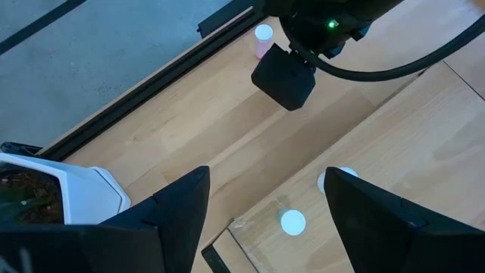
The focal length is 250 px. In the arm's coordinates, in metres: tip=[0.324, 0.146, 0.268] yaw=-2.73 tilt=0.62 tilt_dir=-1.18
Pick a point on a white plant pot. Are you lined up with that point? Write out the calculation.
White plant pot: at (95, 197)
Going straight down, the gripper lands at: (249, 199)
Offset right in the picture ≈ -0.189 m
Offset up in the picture ≈ -0.001 m
Picture right, in the arm's axes = (cos(yaw), sin(yaw)) = (cos(-2.73), sin(-2.73)) = (-0.916, -0.400)
Picture up, in the arm's axes = (-sin(yaw), cos(yaw)) = (0.400, -0.916)
Move = offset right * picture right + offset up * picture up = -0.189 * (-0.916, -0.400) + (-0.001) * (0.400, -0.916) = (0.173, 0.077) m
Target = tip + move = (0.324, 0.146) + (0.173, 0.077) = (0.497, 0.223) m
Distance to move = sqrt(0.173^2 + 0.077^2) = 0.189 m
Lined up (within 0.02 m)? 0.189 >= 0.02, so no
